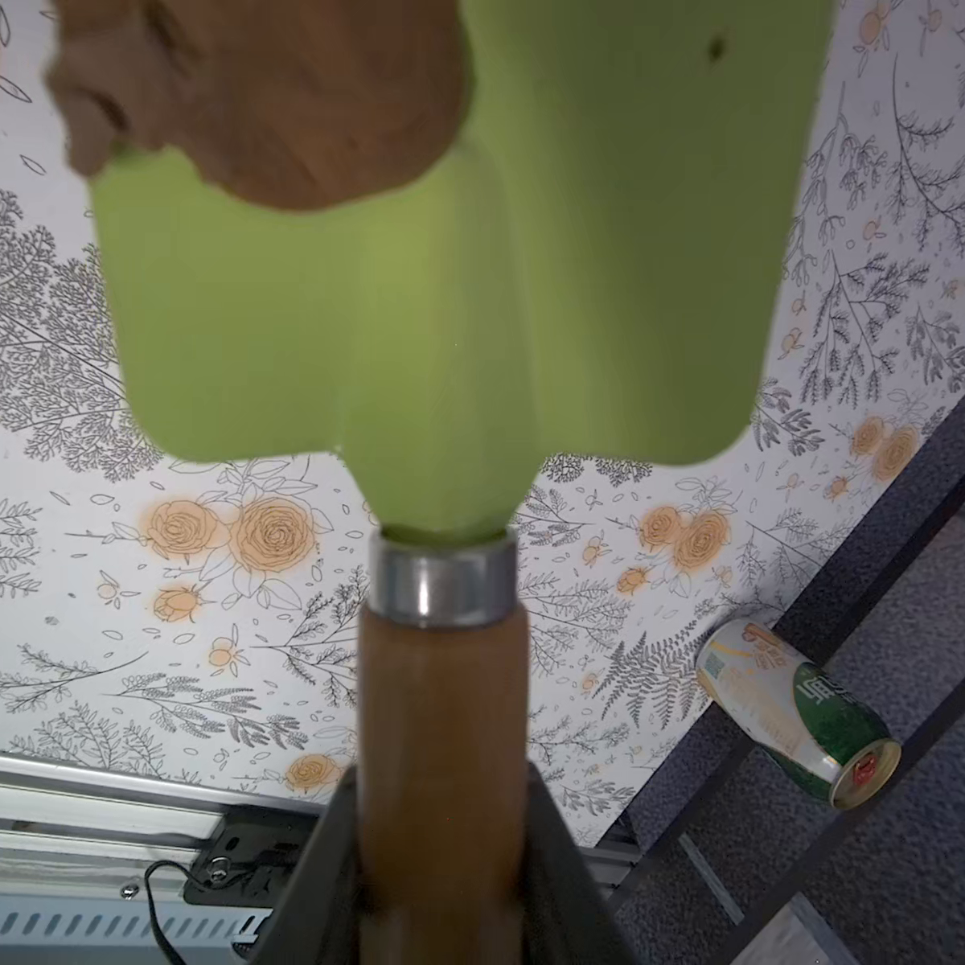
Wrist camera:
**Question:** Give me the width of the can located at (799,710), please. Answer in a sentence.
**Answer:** The can located at (799,710) has a width of 6.1 cm.

